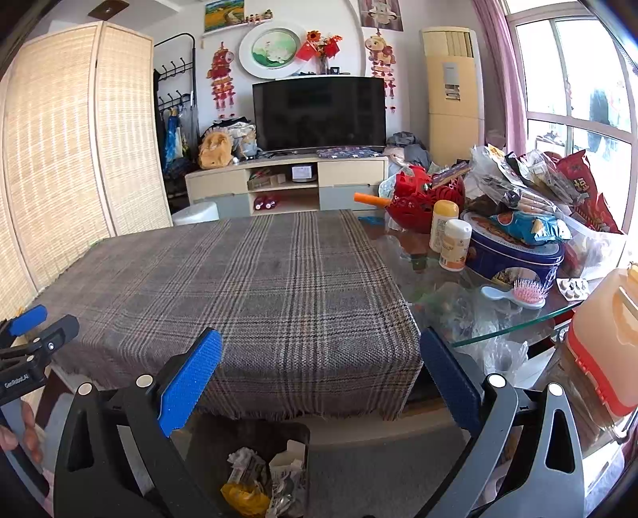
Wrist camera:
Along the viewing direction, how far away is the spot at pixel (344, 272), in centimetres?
41.1

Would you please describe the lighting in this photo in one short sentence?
Bright daylight comes in through the window on the right.

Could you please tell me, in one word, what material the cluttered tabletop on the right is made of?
Glass

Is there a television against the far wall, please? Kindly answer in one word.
Yes

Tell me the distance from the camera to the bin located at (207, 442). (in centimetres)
29.5

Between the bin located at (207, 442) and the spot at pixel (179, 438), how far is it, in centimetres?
26.5

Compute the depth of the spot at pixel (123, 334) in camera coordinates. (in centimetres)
27.6

